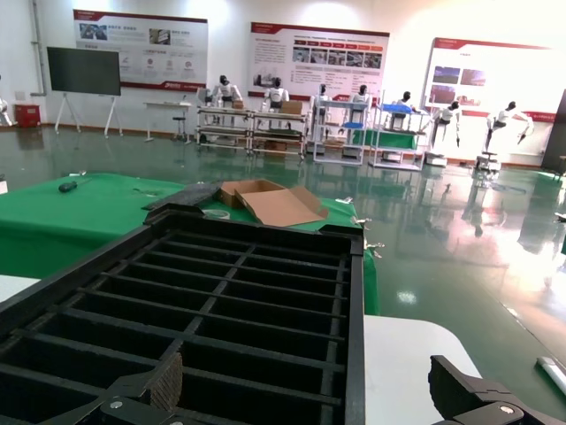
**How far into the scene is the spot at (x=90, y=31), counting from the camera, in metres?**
7.13 m.

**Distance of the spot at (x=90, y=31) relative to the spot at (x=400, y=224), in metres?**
7.39 m.

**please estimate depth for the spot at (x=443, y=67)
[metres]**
6.45 m.

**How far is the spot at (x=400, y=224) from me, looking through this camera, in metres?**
3.78 m.

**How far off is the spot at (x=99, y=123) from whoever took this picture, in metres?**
7.51 m.

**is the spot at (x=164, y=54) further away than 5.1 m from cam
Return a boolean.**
True

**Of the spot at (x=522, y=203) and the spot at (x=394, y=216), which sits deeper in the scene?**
The spot at (x=522, y=203).

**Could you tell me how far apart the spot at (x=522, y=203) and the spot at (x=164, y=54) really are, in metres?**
7.11 m.

